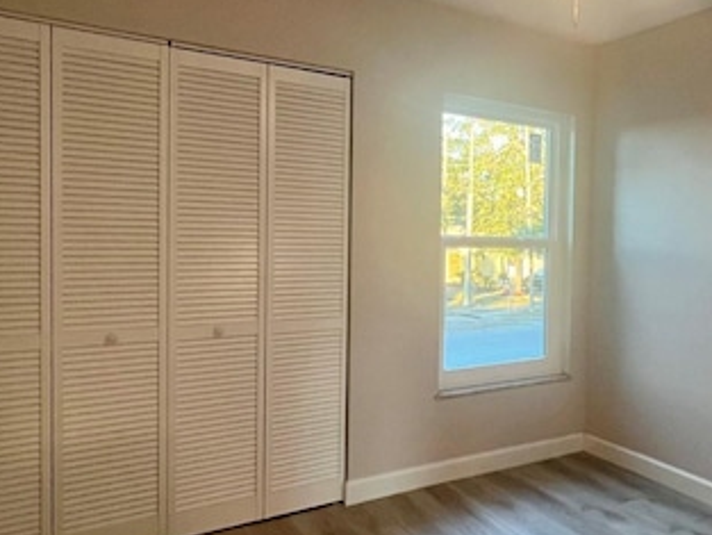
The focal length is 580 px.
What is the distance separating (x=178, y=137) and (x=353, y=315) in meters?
1.03

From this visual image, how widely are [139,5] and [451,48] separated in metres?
1.34

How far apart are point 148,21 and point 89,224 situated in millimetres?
798

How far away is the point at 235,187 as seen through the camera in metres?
2.58

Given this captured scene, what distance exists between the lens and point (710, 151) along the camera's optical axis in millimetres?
2483

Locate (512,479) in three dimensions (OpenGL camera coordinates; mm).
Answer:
(837, -1104, -2940)

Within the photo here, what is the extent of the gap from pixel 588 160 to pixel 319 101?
160cm

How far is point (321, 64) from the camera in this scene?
2.68m

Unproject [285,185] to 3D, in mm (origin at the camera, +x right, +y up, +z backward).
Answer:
(-260, 352, -2647)

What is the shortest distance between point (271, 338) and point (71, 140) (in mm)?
1036

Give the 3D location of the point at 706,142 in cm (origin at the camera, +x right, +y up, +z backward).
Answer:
(170, 61, -250)

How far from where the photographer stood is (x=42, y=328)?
2391mm

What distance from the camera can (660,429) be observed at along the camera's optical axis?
2756 mm

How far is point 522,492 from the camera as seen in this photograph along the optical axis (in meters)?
2.77

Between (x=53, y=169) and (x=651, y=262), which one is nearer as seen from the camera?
(x=53, y=169)

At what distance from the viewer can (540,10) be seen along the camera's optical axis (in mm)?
2773

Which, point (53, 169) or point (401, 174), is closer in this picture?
point (53, 169)

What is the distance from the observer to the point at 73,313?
243 cm

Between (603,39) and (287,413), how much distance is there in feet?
8.50

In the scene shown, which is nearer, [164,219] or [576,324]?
[164,219]

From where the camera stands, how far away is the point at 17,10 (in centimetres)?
233
